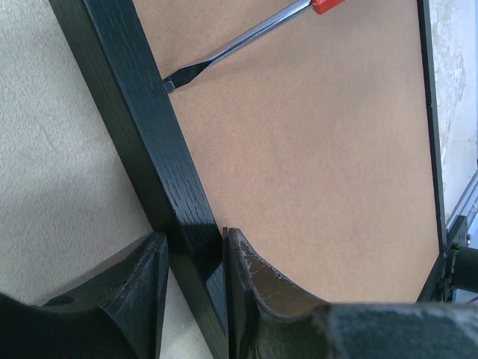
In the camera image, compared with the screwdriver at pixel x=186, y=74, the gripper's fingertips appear lower.
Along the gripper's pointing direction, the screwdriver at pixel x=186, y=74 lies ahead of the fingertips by 5 centimeters.
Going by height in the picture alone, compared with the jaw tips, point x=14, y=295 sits lower.
